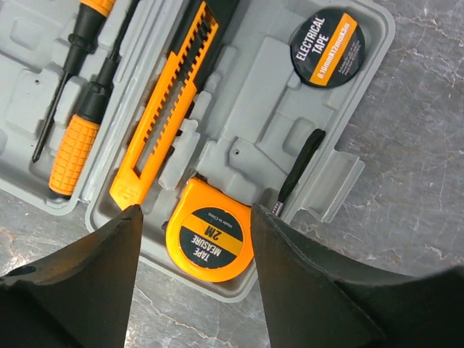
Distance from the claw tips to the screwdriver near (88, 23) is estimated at 13.7 cm.
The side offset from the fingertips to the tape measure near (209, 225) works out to 0.8 cm to the right.
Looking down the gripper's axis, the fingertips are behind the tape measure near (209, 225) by 1.9 cm.
